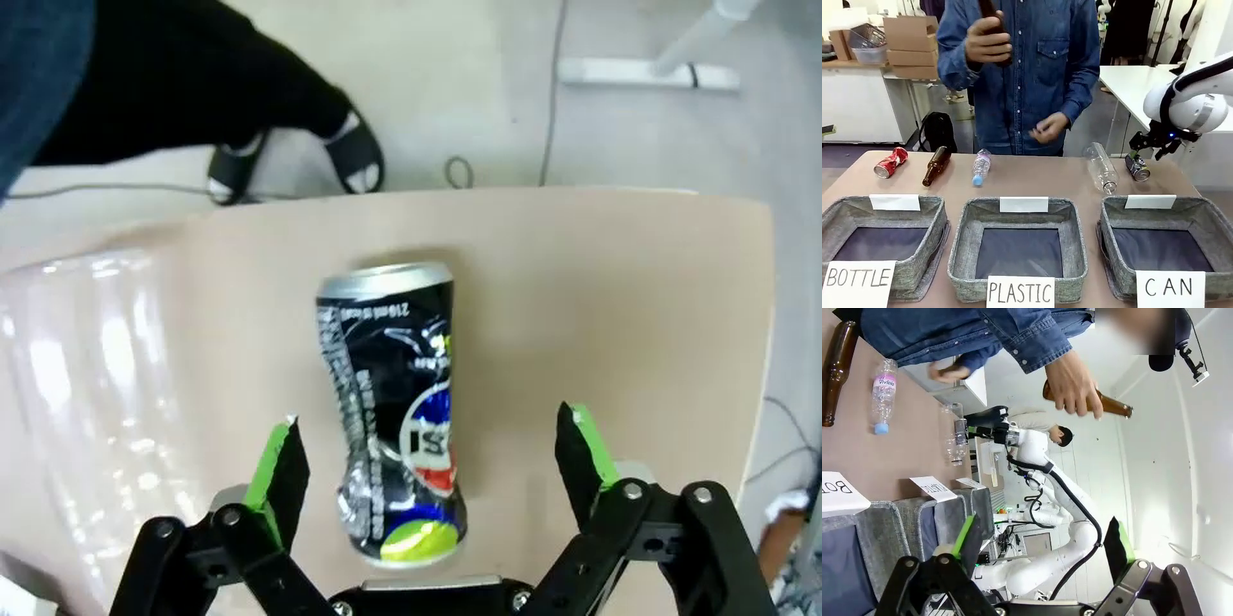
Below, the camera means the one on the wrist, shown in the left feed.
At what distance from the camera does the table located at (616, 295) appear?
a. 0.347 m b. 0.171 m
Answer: b. 0.171 m
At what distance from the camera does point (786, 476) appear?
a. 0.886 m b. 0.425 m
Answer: a. 0.886 m
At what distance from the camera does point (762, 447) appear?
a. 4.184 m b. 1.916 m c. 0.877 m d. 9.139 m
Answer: c. 0.877 m
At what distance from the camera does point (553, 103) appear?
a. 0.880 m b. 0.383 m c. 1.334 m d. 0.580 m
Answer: a. 0.880 m
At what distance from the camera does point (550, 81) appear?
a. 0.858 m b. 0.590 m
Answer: a. 0.858 m
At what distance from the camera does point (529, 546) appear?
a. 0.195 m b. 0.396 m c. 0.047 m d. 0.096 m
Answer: a. 0.195 m
